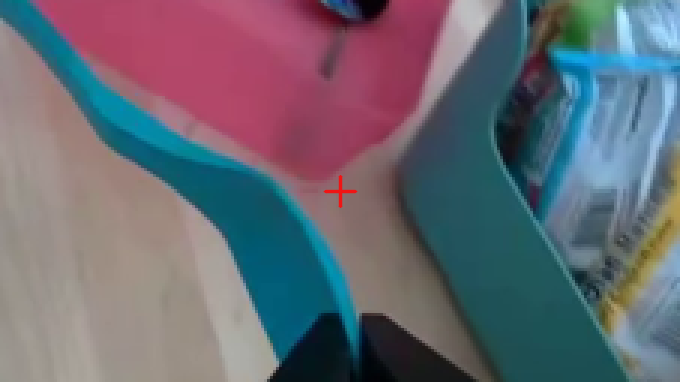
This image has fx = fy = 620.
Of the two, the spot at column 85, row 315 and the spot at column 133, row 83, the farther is the spot at column 133, row 83.
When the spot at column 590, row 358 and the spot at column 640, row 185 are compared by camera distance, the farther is the spot at column 640, row 185.
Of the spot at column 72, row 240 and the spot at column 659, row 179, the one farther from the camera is the spot at column 659, row 179.
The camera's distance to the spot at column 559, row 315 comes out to 25 cm.
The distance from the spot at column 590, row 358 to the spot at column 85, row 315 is 19 cm.
